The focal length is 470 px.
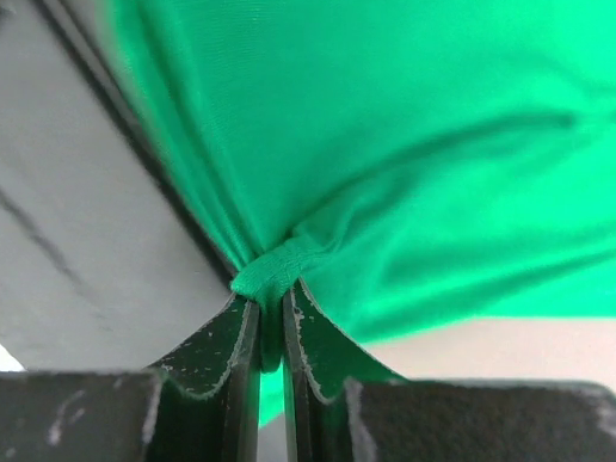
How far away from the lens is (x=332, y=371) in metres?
0.075

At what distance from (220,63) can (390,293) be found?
12.5 cm

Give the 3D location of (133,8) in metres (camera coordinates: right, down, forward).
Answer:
(-0.064, -0.082, 0.166)

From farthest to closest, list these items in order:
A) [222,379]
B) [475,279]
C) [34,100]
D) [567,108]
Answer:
[475,279]
[567,108]
[34,100]
[222,379]

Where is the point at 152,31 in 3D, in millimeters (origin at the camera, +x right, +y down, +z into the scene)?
(-58, -75, 170)

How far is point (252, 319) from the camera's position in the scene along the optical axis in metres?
0.103

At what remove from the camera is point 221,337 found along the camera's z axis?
0.300ft

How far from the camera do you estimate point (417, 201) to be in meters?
0.202

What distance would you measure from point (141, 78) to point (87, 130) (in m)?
0.031

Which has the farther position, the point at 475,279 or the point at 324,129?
the point at 475,279

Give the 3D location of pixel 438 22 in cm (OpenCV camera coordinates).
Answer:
(4.9, -7.9, 17.6)

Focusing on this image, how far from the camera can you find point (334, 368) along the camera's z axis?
7.7 cm

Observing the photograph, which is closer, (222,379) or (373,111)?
(222,379)

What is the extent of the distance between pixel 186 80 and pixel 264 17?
0.038 m

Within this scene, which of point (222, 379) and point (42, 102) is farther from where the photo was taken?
point (42, 102)

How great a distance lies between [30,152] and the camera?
0.182m

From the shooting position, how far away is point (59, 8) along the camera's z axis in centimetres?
16.7

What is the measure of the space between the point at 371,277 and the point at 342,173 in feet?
0.164

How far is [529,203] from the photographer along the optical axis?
0.213 meters

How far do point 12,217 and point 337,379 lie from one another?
0.182 meters

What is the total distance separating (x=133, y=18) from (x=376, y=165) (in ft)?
0.363

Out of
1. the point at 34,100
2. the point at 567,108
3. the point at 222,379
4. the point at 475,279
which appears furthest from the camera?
the point at 475,279

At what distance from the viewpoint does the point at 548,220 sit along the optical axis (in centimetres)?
21.8
